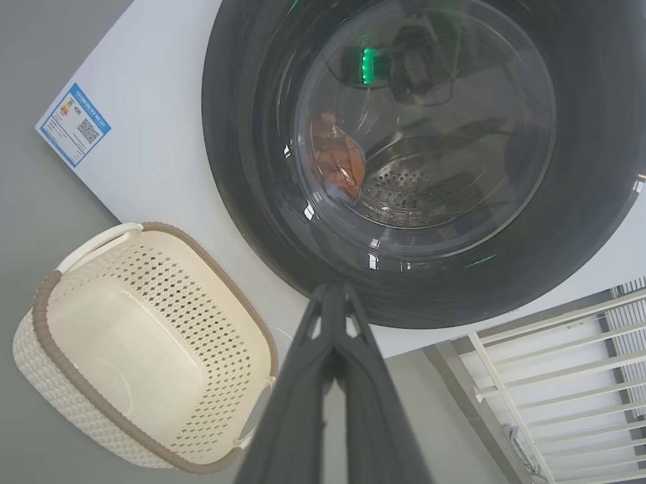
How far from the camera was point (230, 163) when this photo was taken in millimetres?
408

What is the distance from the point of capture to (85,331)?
443 mm

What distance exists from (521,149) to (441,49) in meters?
0.148

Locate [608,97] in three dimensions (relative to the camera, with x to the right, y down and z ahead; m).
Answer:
(0.275, -0.140, 0.295)

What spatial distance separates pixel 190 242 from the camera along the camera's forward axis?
0.478 m

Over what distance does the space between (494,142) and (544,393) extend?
5.564ft

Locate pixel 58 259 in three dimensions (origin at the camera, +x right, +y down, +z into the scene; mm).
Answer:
(-357, 23, 453)

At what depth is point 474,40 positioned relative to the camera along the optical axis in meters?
0.350

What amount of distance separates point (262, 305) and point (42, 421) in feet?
0.981

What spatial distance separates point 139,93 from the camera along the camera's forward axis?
0.426 meters

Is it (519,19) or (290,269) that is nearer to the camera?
(519,19)

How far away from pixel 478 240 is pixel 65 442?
1.808ft

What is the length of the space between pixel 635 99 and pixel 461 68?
0.564ft

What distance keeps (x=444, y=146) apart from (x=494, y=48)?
0.119 m

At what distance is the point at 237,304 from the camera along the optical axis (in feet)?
1.681

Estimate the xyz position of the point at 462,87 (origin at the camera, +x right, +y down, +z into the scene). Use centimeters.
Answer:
(16.5, -18.3, 38.2)

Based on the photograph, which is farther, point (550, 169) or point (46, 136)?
point (46, 136)

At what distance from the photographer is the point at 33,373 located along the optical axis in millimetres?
316

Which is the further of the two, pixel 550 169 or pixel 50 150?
pixel 50 150

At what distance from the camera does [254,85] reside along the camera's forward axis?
371mm

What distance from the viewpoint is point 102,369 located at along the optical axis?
43.8 centimetres
